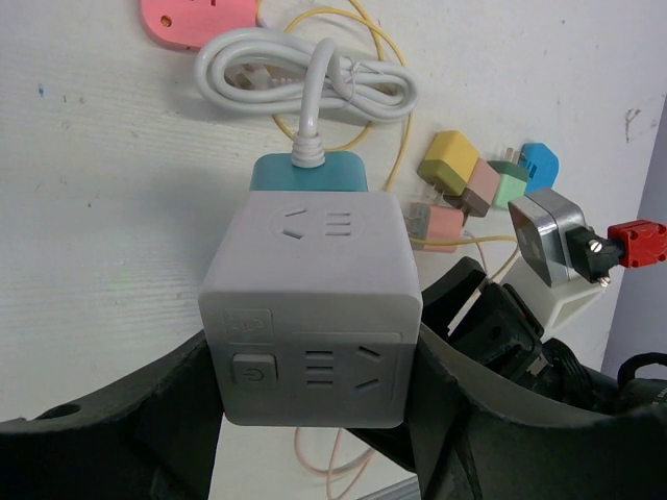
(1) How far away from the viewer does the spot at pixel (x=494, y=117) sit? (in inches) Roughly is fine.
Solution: 16 inches.
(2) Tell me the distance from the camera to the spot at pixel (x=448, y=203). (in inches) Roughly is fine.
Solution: 15 inches.
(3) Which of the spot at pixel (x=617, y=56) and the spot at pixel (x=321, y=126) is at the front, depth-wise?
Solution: The spot at pixel (x=321, y=126).
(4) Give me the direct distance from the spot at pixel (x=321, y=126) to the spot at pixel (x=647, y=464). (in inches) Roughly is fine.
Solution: 12 inches.
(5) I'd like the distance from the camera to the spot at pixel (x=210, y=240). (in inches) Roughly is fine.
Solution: 11 inches.
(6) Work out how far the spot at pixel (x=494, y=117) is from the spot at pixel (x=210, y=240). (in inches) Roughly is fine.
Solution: 12 inches.
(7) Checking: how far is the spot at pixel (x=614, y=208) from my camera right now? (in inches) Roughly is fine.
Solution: 23 inches.
